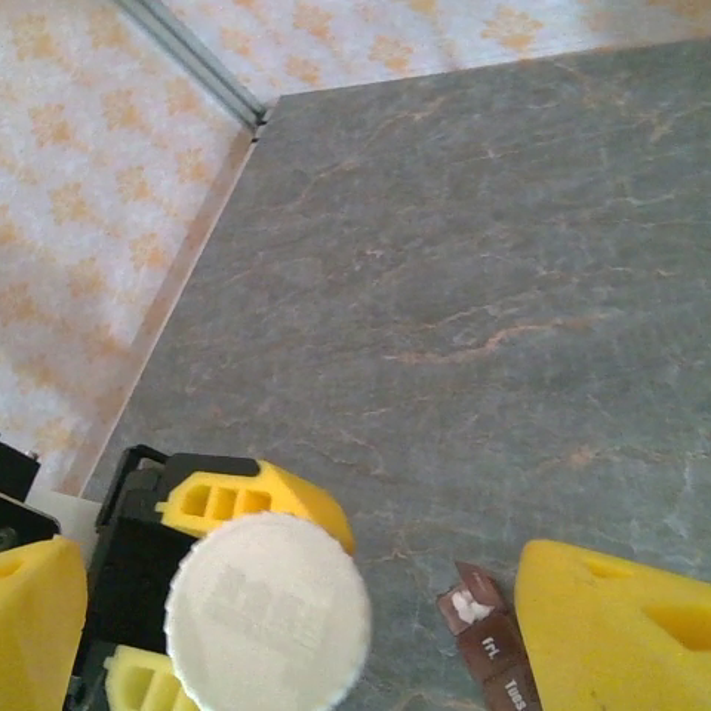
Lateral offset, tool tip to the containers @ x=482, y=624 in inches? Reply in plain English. Relative to the jaws, the side-to-side position of the containers is 4.5 inches right.
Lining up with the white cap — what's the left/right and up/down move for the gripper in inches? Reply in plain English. The lateral and vertical move bringing the gripper in line with the white cap is 0.3 inches left and 0.9 inches down.
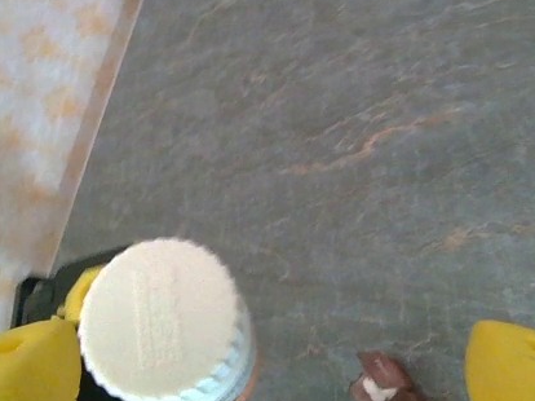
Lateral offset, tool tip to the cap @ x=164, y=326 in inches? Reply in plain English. Relative to the jaws, the side-to-side position of the cap @ x=164, y=326 is 1.1 inches left.
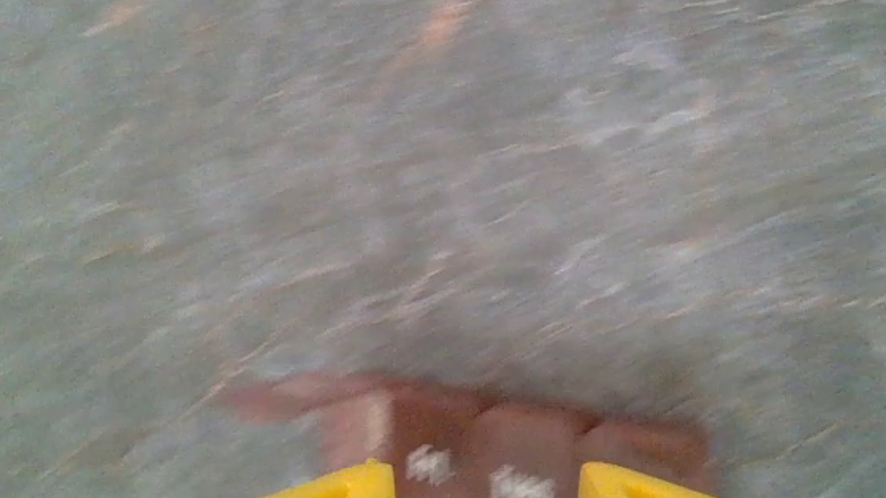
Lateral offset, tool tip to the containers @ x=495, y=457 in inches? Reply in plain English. Relative to the jaws, the side-to-side position of the containers @ x=495, y=457 is 0.1 inches right.
